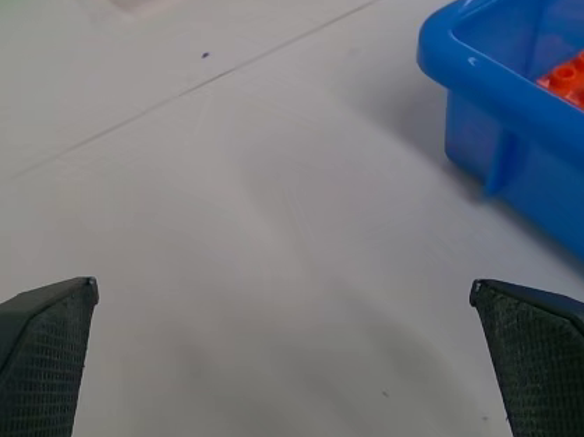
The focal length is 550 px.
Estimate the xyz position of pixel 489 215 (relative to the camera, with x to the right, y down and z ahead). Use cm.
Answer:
(6.9, -0.1, 20.2)

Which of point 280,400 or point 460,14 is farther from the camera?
point 460,14

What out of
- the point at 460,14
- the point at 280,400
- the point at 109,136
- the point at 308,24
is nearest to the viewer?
the point at 280,400

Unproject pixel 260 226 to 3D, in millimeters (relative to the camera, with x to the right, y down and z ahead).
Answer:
(-12, 3, 205)

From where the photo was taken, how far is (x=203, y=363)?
0.543 feet

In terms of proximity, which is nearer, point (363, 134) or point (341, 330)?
point (341, 330)

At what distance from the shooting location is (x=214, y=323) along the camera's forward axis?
17.8 cm

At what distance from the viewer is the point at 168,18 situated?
306 mm

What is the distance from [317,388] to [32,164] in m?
0.168

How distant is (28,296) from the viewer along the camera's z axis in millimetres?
79

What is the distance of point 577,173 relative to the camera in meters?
0.153

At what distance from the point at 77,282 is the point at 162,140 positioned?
0.162m

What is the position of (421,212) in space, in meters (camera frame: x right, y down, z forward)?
(0.046, -0.002, 0.205)

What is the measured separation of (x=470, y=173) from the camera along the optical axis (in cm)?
21.3

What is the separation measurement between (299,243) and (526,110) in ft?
0.272

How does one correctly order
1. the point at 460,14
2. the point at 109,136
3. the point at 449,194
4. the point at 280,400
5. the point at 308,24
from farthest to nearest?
1. the point at 308,24
2. the point at 109,136
3. the point at 449,194
4. the point at 460,14
5. the point at 280,400

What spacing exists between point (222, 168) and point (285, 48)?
0.271 feet

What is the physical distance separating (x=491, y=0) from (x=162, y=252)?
0.460 feet

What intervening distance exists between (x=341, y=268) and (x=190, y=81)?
0.429 feet

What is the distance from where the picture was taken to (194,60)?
27.8 centimetres

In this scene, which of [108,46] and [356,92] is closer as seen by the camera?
[356,92]

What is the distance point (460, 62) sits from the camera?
17.5 centimetres

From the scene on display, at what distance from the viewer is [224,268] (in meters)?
0.194
